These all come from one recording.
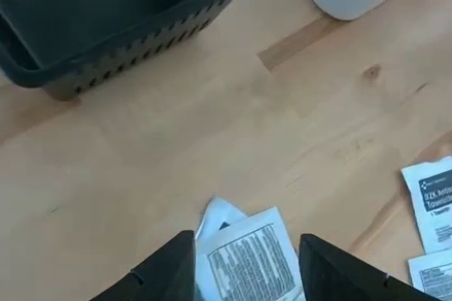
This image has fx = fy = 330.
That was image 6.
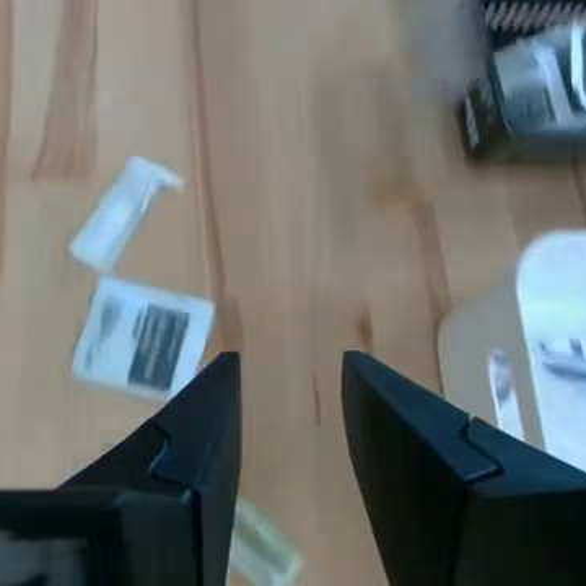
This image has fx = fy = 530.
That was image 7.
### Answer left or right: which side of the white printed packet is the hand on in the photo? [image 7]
Right

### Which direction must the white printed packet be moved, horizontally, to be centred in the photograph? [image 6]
Left

